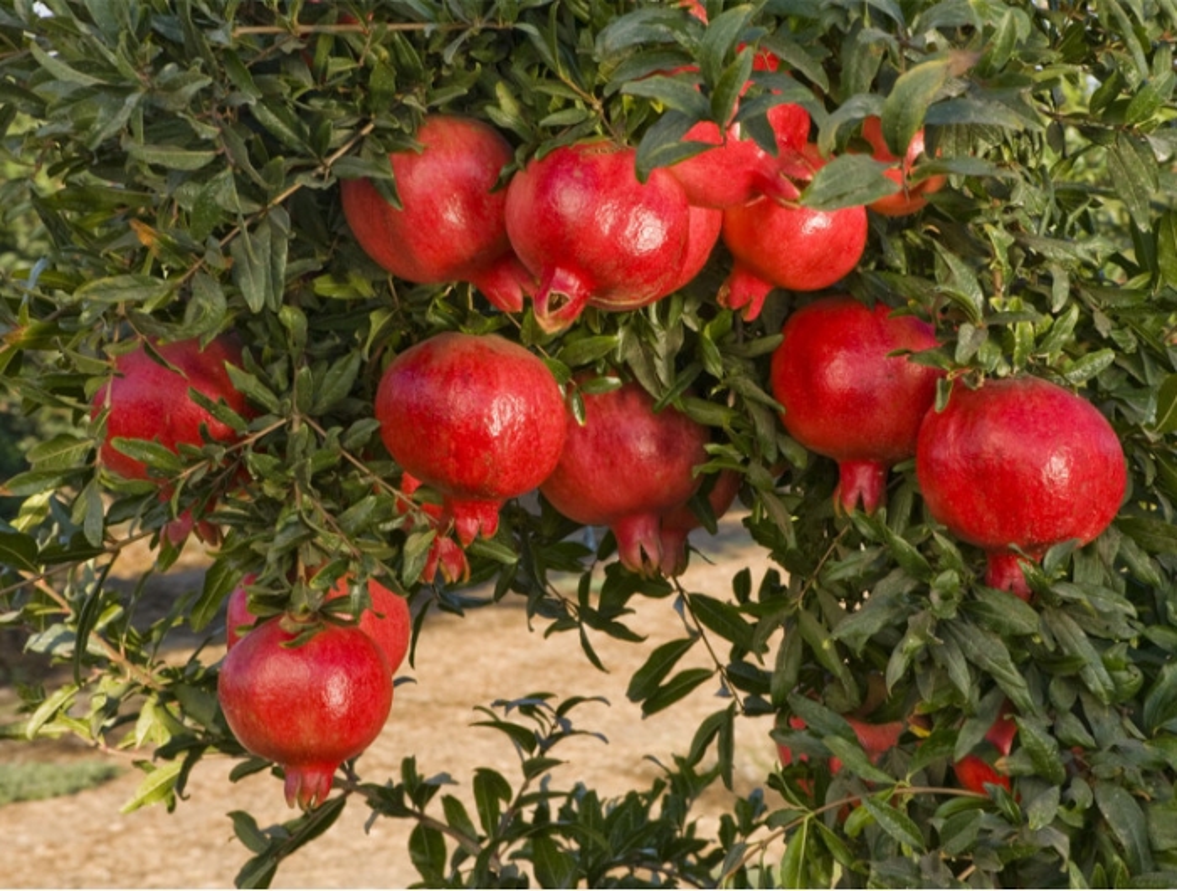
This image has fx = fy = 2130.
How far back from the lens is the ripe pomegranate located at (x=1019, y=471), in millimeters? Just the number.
1012
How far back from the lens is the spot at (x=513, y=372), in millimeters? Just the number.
1036
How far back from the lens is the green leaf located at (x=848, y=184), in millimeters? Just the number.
884
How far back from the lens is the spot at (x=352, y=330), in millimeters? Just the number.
1105
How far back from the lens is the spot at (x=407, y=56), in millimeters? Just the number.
993
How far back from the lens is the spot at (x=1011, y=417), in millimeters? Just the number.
1017
